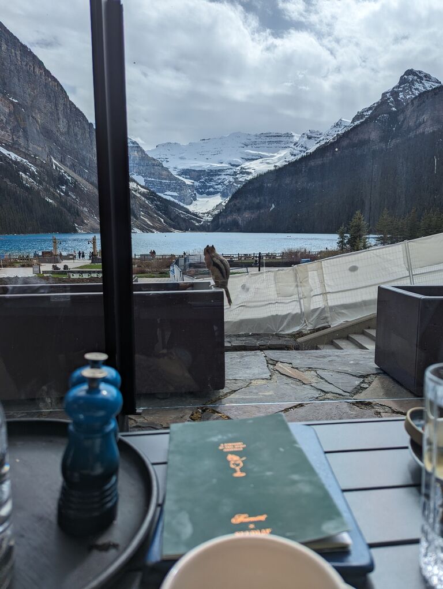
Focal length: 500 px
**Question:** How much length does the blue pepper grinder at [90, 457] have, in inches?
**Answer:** Along its longest axis, the blue pepper grinder at [90, 457] measures 5.3 inches.

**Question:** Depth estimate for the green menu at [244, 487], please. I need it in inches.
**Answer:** From the lens, the green menu at [244, 487] is about 17.1 inches away.

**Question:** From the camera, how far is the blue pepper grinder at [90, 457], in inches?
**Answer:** By my estimate, the blue pepper grinder at [90, 457] is 15.9 inches from the camera.

